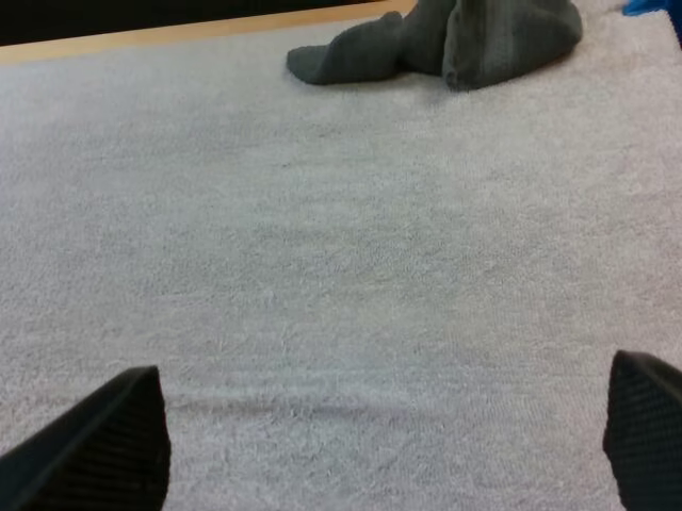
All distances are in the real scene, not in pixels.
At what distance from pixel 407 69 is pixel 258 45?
0.178 m

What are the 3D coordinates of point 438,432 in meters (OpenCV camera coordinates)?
(0.048, 0.091, 0.352)

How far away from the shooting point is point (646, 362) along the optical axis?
0.099 metres

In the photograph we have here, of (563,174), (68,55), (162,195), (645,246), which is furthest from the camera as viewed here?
(68,55)

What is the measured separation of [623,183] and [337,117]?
0.244 metres

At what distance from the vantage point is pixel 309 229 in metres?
0.480

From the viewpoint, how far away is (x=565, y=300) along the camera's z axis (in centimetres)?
39.5

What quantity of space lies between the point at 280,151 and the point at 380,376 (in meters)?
0.247

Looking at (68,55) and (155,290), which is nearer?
(155,290)

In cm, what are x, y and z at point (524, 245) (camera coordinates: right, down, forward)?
(11.6, -1.3, 43.1)

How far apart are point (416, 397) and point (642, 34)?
1.332 feet

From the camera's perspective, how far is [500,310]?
1.308 feet

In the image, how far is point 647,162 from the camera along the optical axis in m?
0.463

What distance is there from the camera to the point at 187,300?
1.488ft

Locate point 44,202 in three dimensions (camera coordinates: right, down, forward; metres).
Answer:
(-0.263, -0.054, 0.565)

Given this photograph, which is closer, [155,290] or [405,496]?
[405,496]

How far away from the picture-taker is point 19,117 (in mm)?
677

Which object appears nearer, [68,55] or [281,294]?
[281,294]

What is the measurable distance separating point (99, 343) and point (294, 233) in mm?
154

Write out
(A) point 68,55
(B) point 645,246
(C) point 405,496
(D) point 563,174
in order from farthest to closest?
(A) point 68,55
(D) point 563,174
(B) point 645,246
(C) point 405,496

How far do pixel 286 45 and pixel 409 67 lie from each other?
153mm

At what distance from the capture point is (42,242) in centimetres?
52.8

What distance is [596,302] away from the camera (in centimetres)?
39.0
